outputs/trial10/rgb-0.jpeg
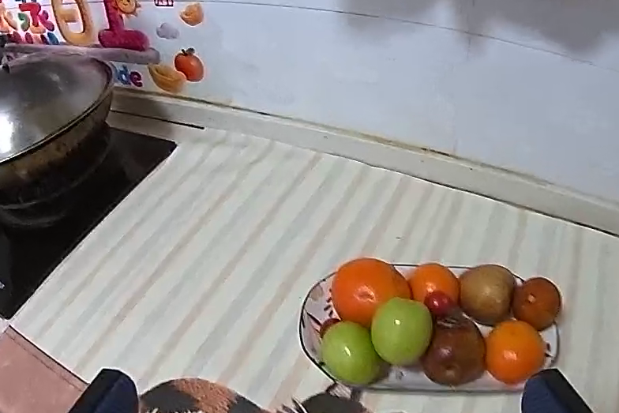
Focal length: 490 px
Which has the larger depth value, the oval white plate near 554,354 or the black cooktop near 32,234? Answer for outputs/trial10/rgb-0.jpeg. The black cooktop
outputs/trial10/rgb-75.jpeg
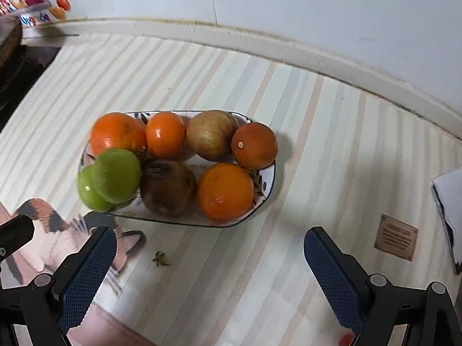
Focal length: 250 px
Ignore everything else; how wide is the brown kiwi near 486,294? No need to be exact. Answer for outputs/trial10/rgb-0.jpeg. 0.06 m
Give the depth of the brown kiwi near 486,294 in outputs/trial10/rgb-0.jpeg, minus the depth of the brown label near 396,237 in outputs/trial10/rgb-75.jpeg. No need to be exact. 0.22 m
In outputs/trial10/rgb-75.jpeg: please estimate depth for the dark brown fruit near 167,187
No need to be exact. 0.25 m
